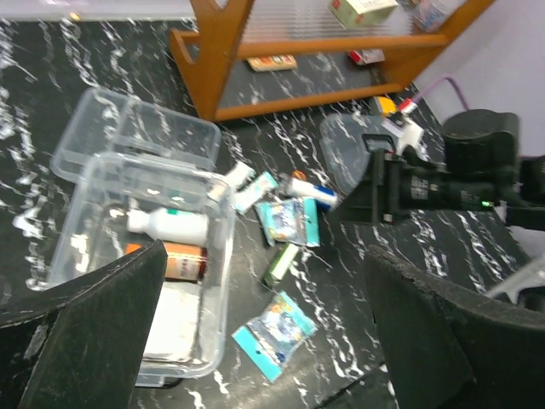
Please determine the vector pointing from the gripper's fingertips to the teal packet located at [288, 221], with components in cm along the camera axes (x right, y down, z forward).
(3.6, 0.3, 37.1)
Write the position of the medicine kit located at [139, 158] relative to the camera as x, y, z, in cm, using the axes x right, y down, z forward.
(-13.9, -5.3, 36.5)
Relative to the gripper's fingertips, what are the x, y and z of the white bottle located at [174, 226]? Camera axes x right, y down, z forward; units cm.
(-11.5, 0.6, 28.0)
